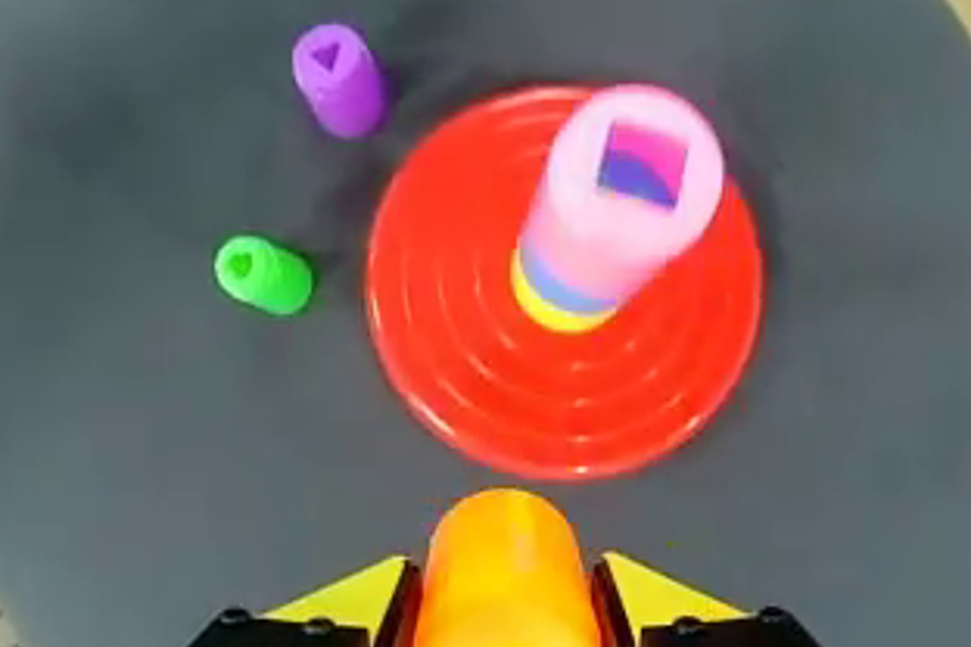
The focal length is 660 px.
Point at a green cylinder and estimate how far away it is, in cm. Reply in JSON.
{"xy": [259, 272], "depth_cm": 23.2}
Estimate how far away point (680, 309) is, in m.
0.26
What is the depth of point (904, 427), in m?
0.28
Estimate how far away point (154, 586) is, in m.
0.27
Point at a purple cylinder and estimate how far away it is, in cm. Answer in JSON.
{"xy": [334, 69], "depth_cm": 23.9}
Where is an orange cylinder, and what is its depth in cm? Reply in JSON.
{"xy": [508, 642], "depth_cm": 8.4}
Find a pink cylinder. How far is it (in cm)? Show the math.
Position in the image: (633, 185)
Edges: (556, 140), (672, 257)
Apparent size = √((672 − 556)² + (257 − 140)²) = 165 px
Actual size ≈ 3.2 cm
Depth = focal length × actual size / apparent size = 660 × 3.2 / 165 = 12.8 cm
